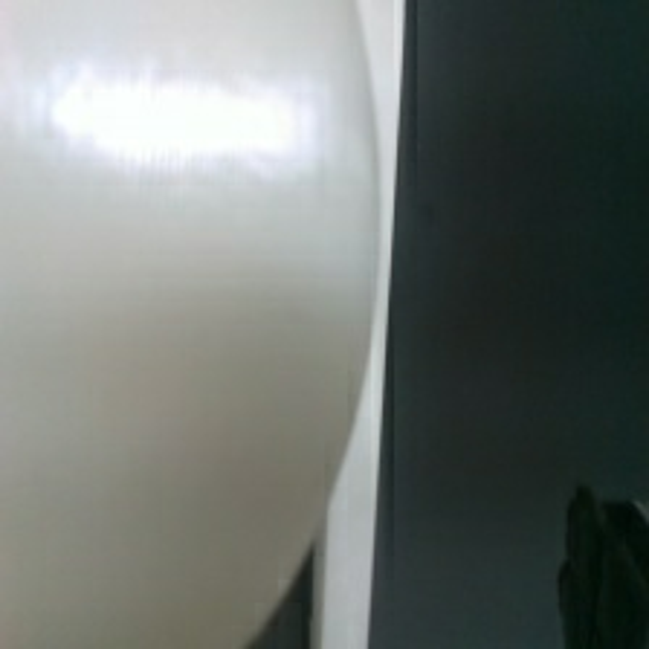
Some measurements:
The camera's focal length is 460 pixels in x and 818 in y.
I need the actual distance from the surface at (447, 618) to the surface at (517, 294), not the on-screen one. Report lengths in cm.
10.0 cm
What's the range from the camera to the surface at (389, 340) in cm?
20.4 cm
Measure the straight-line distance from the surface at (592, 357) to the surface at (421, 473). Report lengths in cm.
9.0 cm
